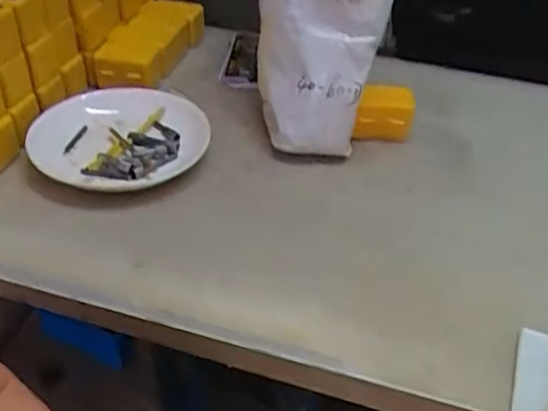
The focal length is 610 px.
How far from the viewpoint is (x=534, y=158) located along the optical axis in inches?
31.28

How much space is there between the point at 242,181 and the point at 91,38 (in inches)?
11.17

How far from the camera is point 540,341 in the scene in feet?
1.719

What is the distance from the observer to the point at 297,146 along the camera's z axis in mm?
715

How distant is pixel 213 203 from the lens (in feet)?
2.356

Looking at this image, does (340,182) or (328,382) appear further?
(340,182)

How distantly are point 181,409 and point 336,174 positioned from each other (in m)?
0.728

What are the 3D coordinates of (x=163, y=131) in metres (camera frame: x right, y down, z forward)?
(-0.129, -0.086, 0.709)

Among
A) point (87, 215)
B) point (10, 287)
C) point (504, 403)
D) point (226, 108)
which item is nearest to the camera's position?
point (504, 403)

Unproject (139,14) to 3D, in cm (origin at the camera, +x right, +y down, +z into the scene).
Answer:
(-18.9, -26.9, 85.3)

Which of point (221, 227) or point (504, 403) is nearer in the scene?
point (504, 403)

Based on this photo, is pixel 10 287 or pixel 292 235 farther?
pixel 292 235

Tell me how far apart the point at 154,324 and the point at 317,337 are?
0.474 feet

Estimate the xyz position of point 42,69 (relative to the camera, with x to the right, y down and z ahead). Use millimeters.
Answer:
(-274, -160, 717)

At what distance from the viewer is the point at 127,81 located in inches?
30.33

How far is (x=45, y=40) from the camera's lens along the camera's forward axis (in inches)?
27.63

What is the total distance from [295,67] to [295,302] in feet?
0.860

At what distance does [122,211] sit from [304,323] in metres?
0.228

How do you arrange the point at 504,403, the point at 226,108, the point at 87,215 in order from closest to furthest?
the point at 504,403, the point at 87,215, the point at 226,108

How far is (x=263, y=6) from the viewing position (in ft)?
2.319

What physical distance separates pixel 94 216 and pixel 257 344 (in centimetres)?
22.9

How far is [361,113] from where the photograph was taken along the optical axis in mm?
748

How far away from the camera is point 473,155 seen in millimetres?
851
